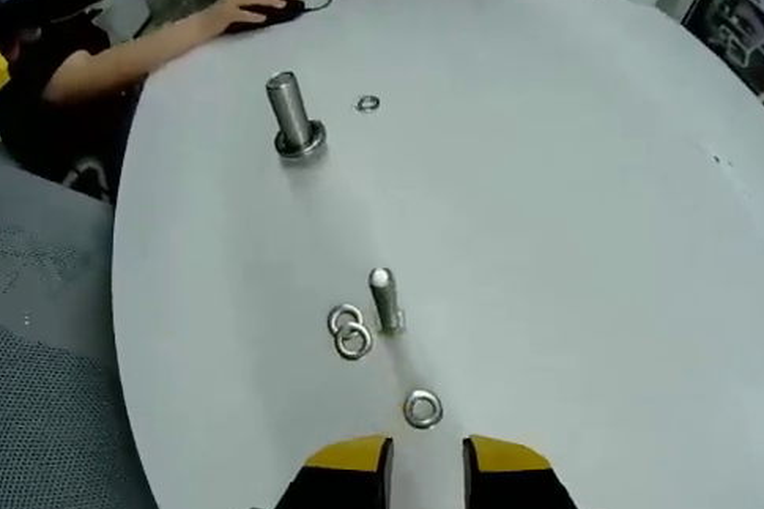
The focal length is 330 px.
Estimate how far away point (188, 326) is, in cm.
17.2
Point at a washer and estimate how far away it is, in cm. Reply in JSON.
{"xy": [421, 408], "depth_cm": 15.9}
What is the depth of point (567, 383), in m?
0.162
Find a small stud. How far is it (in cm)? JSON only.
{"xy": [386, 297], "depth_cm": 12.2}
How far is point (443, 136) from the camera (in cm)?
22.0
